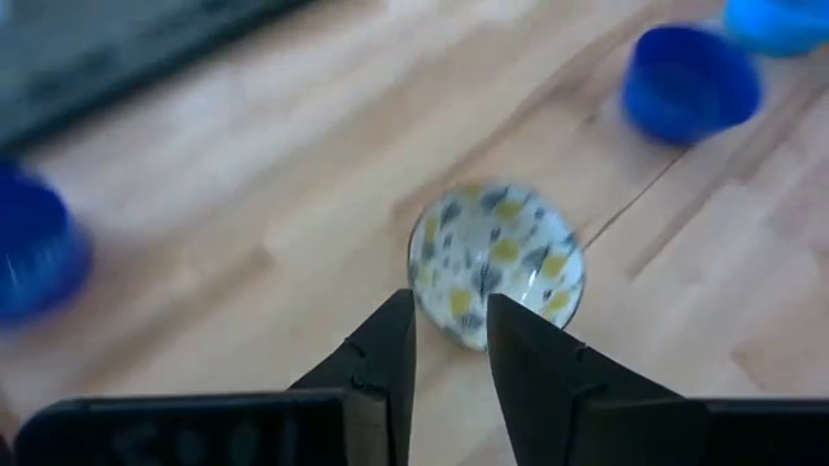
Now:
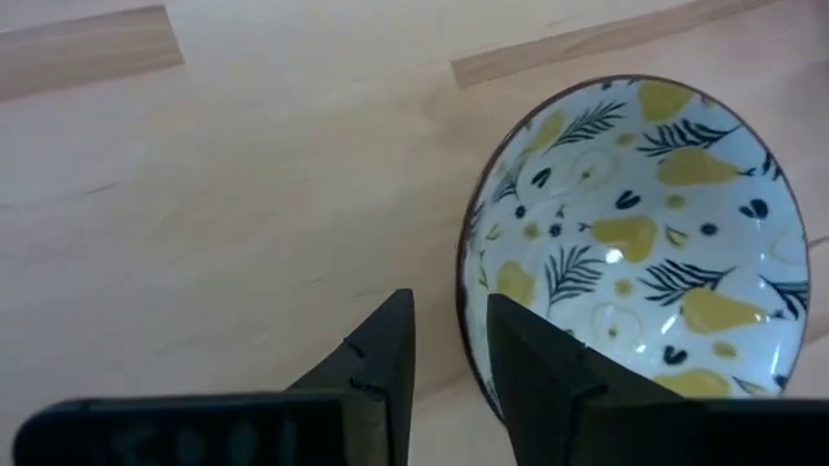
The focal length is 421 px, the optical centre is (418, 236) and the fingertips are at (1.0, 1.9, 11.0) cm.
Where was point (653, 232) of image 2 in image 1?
[515, 244]
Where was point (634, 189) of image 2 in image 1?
[494, 228]
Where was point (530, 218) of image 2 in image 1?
[453, 261]
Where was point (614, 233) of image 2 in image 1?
[498, 252]
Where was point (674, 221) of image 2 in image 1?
[520, 235]
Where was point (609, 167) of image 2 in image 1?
[477, 224]
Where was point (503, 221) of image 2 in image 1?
[439, 268]
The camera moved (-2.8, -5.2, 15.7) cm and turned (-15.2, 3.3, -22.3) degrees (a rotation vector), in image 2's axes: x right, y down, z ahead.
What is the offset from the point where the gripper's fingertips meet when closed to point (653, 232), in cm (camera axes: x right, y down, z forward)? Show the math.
Match in image 1: (515, 244)
Lens distortion: small
Corrected for the turn = (515, 244) rotated by (15.2, -3.3, 22.3) degrees = (503, 166)
Shift in x = 503 - 653 = -150 px
Pixels from centre = 503 - 418 = 85 px
Depth = (focal length * move right - pixels from centre * move ahead) / shift = (421 * (-2.8) - 85 * 15.7) / (-150) = (-1178.8 - 1334.5) / (-150) = -2513.3 / (-150) = 16.8 cm
Right of the camera = (x - centre x) * depth / focal length = (653 - 418) * 16.8 / 421 = 9.4 cm
Down from the camera = (y - centre y) * depth / focal length = (232 - 236) * 16.8 / 421 = -0.2 cm
From the fingertips = (right, down, depth) - fingertips = (9.4, -0.2, 16.8) - (1.0, 1.9, 11.0) = (8.4, -2.1, 5.8) cm
Is that point where the fingertips would close? no
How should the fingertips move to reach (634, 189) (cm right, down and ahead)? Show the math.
Match in image 1: (494, 228)
Lens distortion: small
Corrected for the turn = (494, 228) rotated by (15.2, -3.3, 22.3) degrees = (491, 143)
Shift in x = 491 - 634 = -143 px
Pixels from centre = 491 - 418 = 73 px
Depth = (focal length * move right - pixels from centre * move ahead) / shift = (421 * (-2.8) - 73 * 15.7) / (-143) = (-1178.8 - 1146.1) / (-143) = -2324.9 / (-143) = 16.3 cm
Right of the camera = (x - centre x) * depth / focal length = (634 - 418) * 16.3 / 421 = 8.4 cm
Down from the camera = (y - centre y) * depth / focal length = (189 - 236) * 16.3 / 421 = -1.8 cm
From the fingertips = (right, down, depth) - fingertips = (8.4, -1.8, 16.3) - (1.0, 1.9, 11.0) = (7.4, -3.7, 5.3) cm
Is that point where the fingertips would close? no
